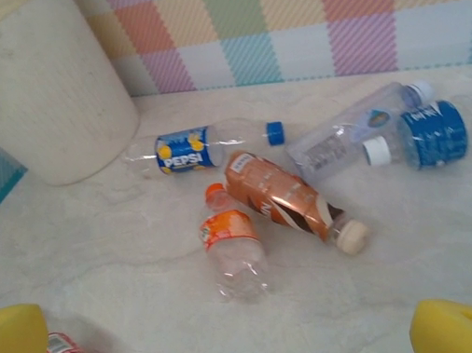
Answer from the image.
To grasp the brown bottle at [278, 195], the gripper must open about 5 cm.
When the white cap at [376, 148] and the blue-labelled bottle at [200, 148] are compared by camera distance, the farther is the blue-labelled bottle.
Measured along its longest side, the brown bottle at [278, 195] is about 17 cm.
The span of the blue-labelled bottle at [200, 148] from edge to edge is 5 cm.
